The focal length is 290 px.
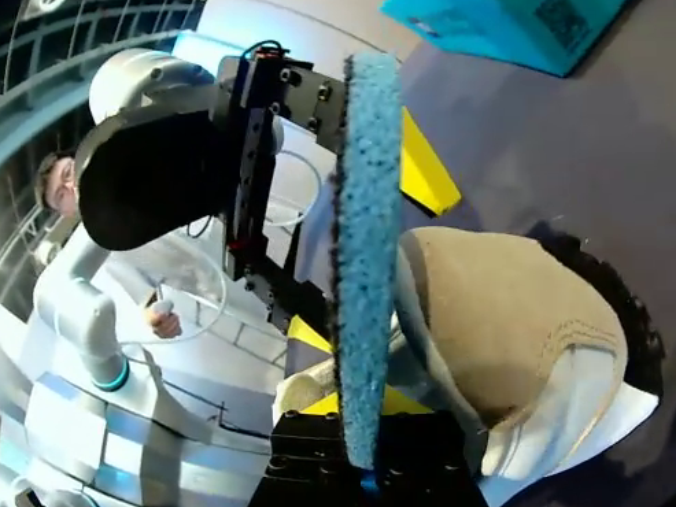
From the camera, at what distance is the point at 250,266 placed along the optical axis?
0.540 feet

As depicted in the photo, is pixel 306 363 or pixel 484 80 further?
pixel 306 363

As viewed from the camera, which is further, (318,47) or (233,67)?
(318,47)

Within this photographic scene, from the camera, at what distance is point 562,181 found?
141 millimetres

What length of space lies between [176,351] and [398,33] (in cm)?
267.1

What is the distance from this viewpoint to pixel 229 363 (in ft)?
6.875

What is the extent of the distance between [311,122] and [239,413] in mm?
2455

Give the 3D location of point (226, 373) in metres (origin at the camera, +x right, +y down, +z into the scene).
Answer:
(-0.919, 0.939, 2.069)

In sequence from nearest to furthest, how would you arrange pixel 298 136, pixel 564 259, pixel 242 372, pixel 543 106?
pixel 564 259, pixel 543 106, pixel 298 136, pixel 242 372

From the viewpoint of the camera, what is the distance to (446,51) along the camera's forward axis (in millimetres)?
392

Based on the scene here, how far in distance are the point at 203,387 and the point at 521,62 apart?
2483 mm

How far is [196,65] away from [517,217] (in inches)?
10.31

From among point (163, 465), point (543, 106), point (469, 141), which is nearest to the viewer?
point (543, 106)

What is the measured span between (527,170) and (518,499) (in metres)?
0.216

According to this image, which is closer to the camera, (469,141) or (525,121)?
(525,121)

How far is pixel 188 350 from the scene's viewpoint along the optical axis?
1992mm

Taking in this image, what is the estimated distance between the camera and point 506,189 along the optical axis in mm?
189

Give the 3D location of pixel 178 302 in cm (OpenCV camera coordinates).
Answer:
(-116.1, 32.4, 184.9)

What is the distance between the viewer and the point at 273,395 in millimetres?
2163

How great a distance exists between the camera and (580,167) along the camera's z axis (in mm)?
129

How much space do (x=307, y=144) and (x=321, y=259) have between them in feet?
5.238

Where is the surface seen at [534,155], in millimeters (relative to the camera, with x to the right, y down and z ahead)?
(142, -77, 170)

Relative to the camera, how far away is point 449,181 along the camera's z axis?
0.283 feet
